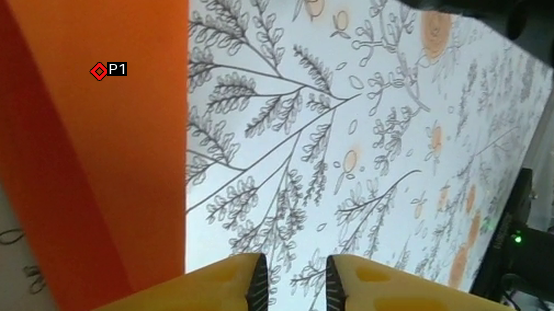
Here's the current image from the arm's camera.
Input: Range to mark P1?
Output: 8.3 centimetres
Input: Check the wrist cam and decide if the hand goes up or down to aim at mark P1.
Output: up
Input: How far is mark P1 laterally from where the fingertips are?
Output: 3.9 centimetres left
